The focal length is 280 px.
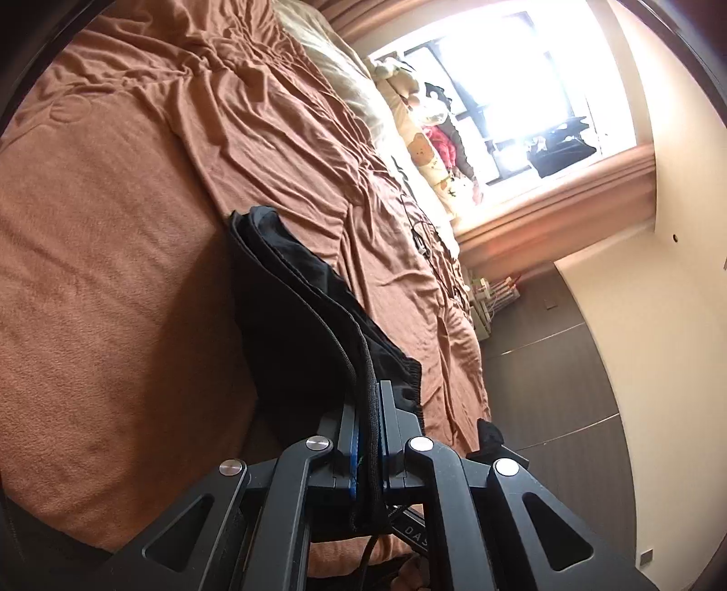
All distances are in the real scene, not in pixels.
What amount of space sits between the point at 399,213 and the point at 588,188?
1.62m

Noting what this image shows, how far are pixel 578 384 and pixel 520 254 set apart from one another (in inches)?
40.02

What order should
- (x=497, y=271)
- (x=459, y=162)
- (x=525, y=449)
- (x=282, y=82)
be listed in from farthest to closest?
(x=497, y=271), (x=459, y=162), (x=525, y=449), (x=282, y=82)

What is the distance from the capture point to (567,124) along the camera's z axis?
4.596 ft

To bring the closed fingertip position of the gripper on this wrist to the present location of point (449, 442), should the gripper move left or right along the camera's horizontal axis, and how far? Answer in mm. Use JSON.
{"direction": "right", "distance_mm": 177}

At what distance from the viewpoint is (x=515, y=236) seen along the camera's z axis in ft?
5.53

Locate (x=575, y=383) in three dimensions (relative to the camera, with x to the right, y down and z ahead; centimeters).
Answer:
(134.9, 43.2, 137.3)

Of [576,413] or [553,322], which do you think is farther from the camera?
[553,322]

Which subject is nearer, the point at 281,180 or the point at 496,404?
the point at 281,180

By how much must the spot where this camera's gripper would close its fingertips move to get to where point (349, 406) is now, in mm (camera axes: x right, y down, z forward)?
(-5, -1, -29)

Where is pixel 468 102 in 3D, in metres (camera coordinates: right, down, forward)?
(0.897, -1.822, 1.761)

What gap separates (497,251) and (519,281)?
346mm

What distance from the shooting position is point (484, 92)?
165.6cm

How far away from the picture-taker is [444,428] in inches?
20.78

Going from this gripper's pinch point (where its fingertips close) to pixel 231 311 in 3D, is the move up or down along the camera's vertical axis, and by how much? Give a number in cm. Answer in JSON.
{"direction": "up", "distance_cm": 3.9}

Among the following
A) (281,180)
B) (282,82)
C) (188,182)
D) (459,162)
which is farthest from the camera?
(459,162)

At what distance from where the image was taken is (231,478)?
0.195 feet

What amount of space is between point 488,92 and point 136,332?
2725mm

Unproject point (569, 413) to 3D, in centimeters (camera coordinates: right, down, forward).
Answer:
(126.2, 60.0, 130.0)

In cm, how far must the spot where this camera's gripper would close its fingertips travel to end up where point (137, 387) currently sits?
14.8

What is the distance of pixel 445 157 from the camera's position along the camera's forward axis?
1566 millimetres

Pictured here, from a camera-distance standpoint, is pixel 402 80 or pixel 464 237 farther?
pixel 464 237

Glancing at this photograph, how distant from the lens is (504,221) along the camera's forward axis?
160.3 centimetres

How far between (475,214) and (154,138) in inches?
72.24

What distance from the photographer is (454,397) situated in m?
0.65

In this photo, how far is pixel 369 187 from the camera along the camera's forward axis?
609 mm

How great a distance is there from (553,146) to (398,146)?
139.8cm
